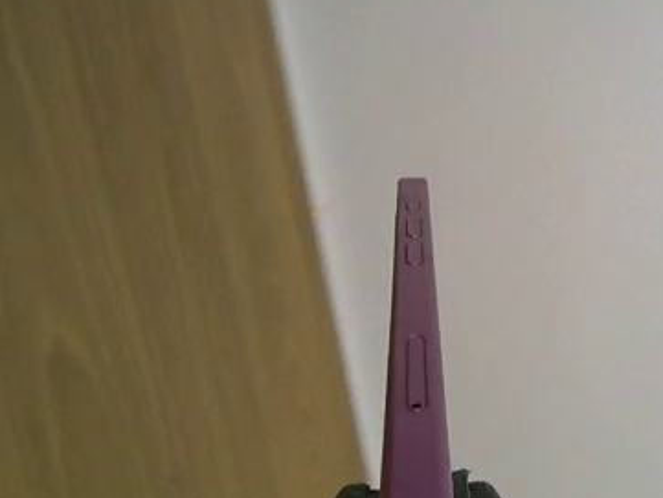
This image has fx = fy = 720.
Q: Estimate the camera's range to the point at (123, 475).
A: 34.1 cm
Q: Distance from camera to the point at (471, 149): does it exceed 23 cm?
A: Yes
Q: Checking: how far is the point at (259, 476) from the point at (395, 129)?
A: 24.5 cm
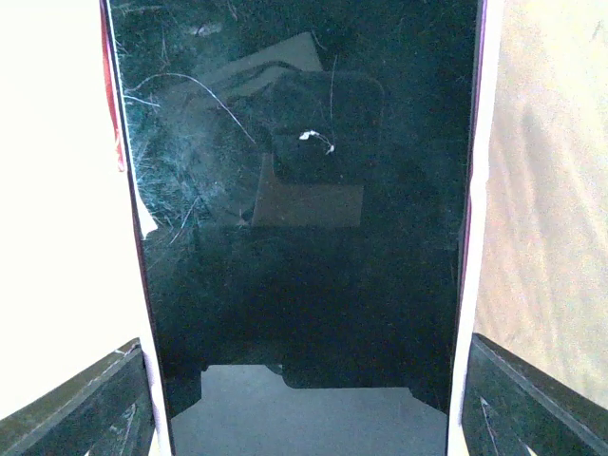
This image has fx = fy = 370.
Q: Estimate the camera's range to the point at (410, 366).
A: 8.5 cm
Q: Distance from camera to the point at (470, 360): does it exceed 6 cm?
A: Yes
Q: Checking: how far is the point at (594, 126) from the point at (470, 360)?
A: 15.6 cm
